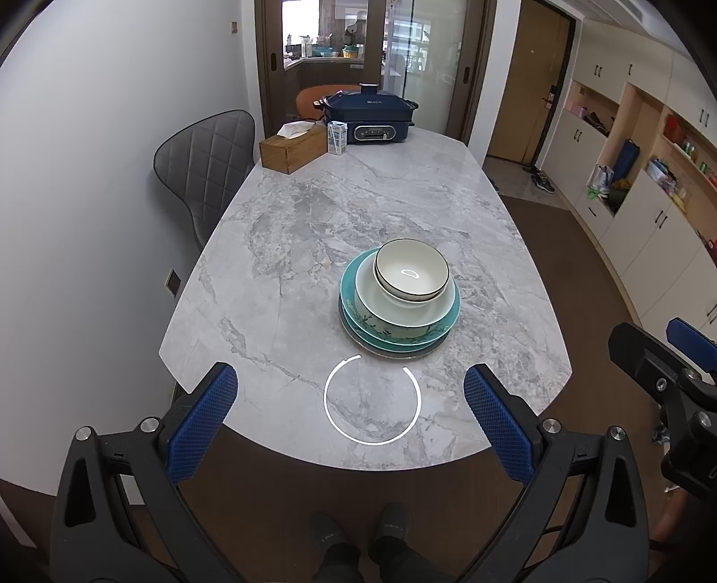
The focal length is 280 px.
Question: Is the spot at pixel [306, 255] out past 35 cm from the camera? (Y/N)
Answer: Y

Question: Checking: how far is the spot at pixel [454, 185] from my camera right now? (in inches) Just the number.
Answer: 30.4

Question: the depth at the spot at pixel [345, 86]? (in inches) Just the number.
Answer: 44.3

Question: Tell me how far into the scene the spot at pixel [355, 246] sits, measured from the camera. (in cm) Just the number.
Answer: 58.5

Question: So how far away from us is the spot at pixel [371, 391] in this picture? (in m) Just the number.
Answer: 0.396

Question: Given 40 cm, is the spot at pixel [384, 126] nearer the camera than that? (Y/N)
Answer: N

